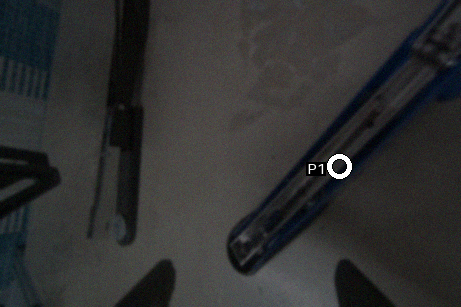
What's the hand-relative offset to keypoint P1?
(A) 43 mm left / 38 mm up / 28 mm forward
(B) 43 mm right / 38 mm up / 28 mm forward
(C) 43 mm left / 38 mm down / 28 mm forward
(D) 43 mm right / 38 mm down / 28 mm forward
(B)

